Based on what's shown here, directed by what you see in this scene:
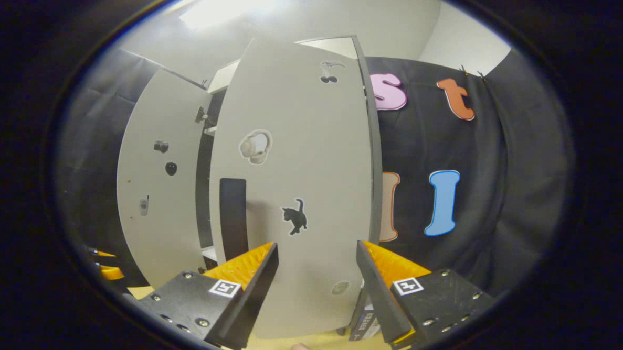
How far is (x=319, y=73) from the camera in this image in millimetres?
285

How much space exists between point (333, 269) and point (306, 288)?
0.07m

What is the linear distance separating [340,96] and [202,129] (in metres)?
0.44

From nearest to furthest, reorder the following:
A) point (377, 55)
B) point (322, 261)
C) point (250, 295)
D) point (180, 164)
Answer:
point (250, 295), point (322, 261), point (180, 164), point (377, 55)

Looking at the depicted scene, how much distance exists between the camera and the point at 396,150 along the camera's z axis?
1.905 feet

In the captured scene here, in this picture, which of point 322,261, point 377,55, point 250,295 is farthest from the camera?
point 377,55

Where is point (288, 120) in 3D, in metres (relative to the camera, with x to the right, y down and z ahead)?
(-0.039, -0.102, 0.263)

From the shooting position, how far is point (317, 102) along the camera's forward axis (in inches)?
11.03

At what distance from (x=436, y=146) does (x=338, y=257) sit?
600 millimetres

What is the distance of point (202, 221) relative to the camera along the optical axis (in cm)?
45.1

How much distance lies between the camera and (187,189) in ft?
1.30

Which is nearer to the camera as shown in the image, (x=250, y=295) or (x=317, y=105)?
(x=250, y=295)

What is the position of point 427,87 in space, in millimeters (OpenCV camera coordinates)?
(526, -456, 530)

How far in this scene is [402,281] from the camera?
68 mm

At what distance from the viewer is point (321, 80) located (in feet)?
0.94

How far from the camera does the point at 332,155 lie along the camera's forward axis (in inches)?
11.14

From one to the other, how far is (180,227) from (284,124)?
0.43 m

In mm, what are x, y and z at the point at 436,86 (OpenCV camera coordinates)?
(580, -472, 514)

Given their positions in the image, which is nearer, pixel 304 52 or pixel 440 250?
pixel 304 52

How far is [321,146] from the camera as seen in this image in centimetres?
27.9

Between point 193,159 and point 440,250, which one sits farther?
point 440,250

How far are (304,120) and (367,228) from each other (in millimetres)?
245

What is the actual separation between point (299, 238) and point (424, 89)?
0.81 m
